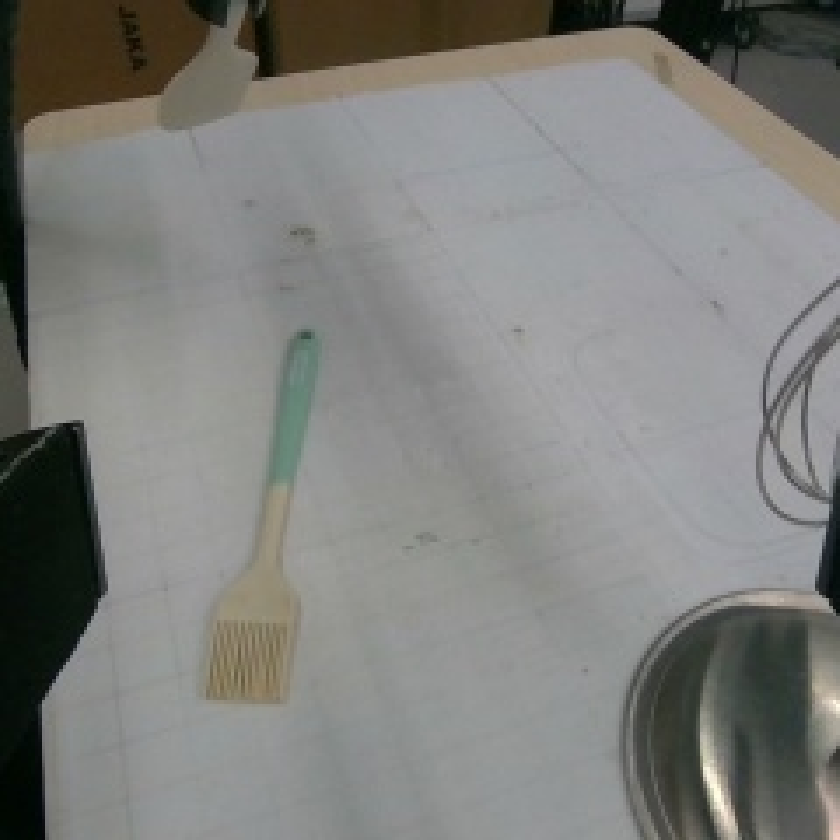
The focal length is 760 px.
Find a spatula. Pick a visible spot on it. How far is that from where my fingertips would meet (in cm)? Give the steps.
Where the fingertips would meet: at (439, 462), depth ≈ 11.2 cm
Spatula: at (201, 96), depth ≈ 29.4 cm
Forward = object depth - fingertip depth = 29.4 - 11.2 = 18.2 cm
Right of the fingertips ≈ -7.8 cm
Down from the fingertips ≈ -13.1 cm
Straight-line distance = sqrt(forward^2 + right^2 + down^2) = sqrt(18.2^2 + (-7.8)^2 + (-13.1)^2) = 23.7 cm
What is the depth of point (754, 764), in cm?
26.2
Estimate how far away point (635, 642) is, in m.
0.298
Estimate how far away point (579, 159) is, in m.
0.545
